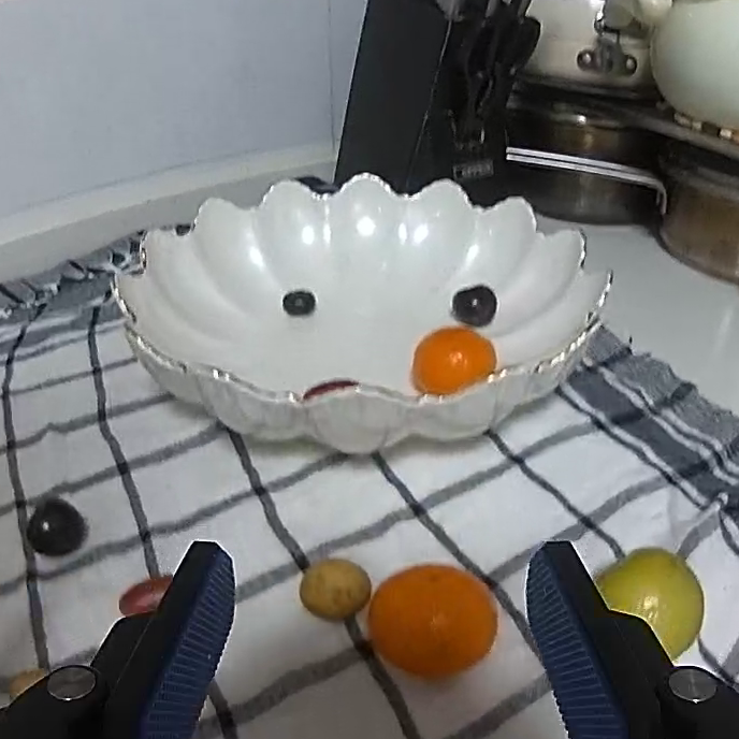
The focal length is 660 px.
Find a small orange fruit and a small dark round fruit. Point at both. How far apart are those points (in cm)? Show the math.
Small orange fruit: pixel (451, 358), depth: about 34.0 cm
Small dark round fruit: pixel (475, 304), depth: about 41.6 cm
Offset in the image plane: about 4.3 cm
Depth offset = 41.6 - 34.0 = 7.6 cm
Total distance = sqrt(offset in the image plane^2 + depth offset^2) = sqrt(4.3^2 + 7.6^2) = 8.7 cm
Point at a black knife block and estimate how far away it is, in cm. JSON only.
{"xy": [409, 71], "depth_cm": 47.4}
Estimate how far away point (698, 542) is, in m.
0.262
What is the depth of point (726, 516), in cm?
28.1
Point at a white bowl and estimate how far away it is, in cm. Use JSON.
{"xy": [385, 261], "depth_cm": 47.6}
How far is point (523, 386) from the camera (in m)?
0.291
